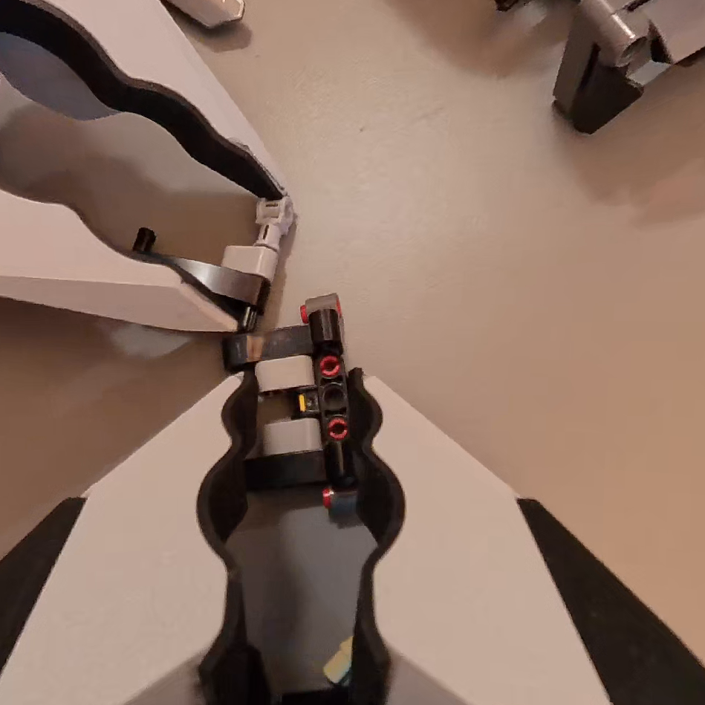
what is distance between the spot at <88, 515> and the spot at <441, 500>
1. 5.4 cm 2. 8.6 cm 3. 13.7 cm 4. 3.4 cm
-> 1.
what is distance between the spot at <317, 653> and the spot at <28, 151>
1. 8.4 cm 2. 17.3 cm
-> 2.
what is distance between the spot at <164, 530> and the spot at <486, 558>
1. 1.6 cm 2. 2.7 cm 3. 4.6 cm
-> 3.
